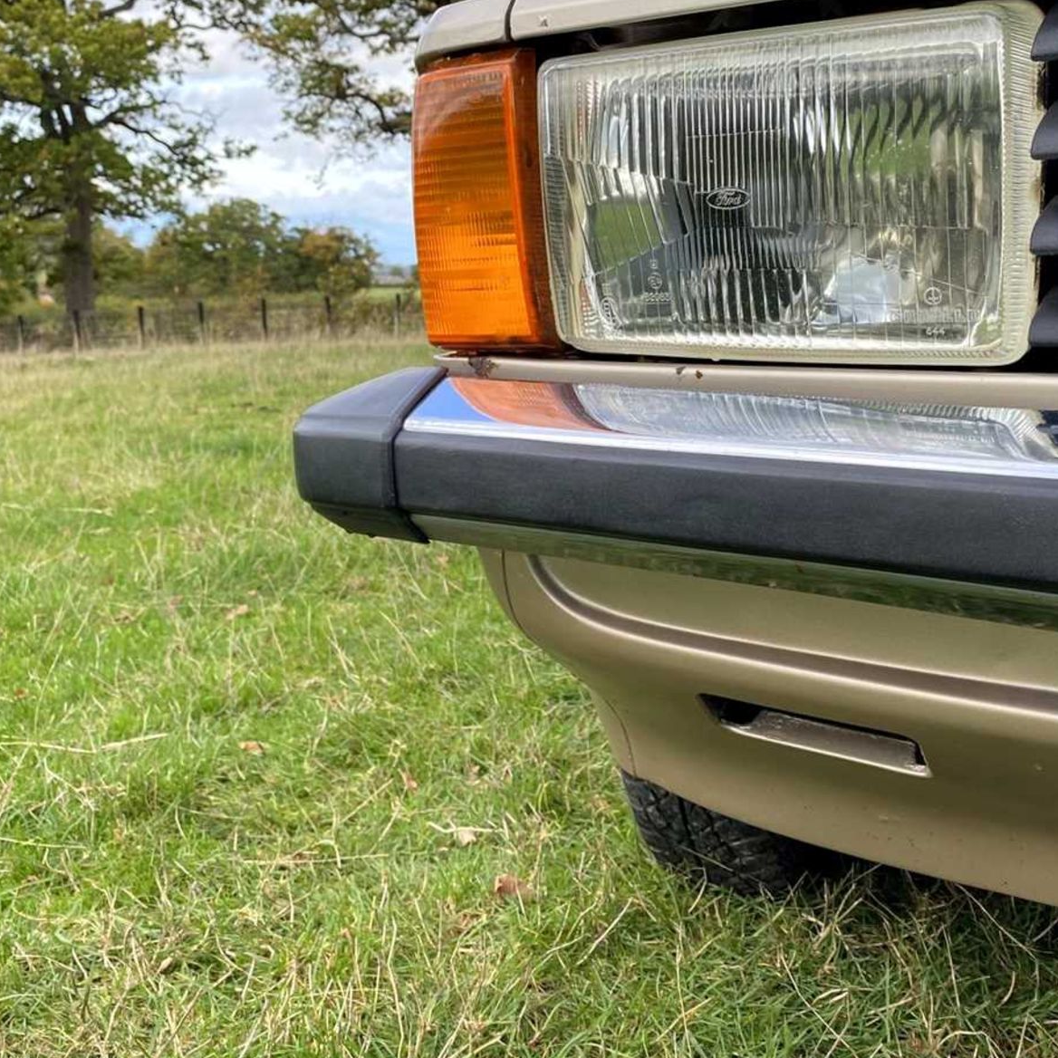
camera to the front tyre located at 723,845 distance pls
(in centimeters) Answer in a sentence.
Seen from the camera, the front tyre located at 723,845 lies at a depth of 95.9 cm.
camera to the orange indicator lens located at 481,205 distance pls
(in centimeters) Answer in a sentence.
Seen from the camera, the orange indicator lens located at 481,205 lies at a depth of 79.7 cm.
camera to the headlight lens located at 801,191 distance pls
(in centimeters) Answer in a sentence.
Seen from the camera, the headlight lens located at 801,191 lies at a depth of 72.4 cm.
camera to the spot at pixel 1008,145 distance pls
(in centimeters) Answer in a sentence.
Seen from the camera, the spot at pixel 1008,145 lies at a depth of 67.5 cm.
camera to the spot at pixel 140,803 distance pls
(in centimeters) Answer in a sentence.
Seen from the camera, the spot at pixel 140,803 lies at a depth of 116.9 cm.
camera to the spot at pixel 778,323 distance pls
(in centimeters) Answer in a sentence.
Seen from the camera, the spot at pixel 778,323 lies at a depth of 74.4 cm.
